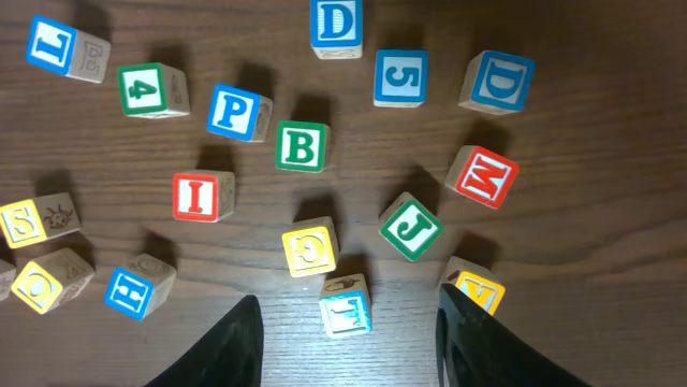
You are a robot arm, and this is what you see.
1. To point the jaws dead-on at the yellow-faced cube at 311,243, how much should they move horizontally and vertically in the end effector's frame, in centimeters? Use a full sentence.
To line the gripper up with the yellow-faced cube at 311,243 in its own frame, it should move 1.9 cm to the left and 5.2 cm down.
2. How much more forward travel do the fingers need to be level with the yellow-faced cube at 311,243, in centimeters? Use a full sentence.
The approach-axis offset between the TCP and the yellow-faced cube at 311,243 is 11.8 cm.
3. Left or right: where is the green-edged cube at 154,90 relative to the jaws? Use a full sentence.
To reach the green-edged cube at 154,90, the hand has to go left.
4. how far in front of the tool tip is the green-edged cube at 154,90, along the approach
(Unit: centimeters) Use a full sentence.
Projected onto the approach axis, the distance from the fingertips to the green-edged cube at 154,90 comes to 15.2 cm.
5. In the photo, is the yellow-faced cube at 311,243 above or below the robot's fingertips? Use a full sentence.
In the photo, the yellow-faced cube at 311,243 is above the robot's fingertips.
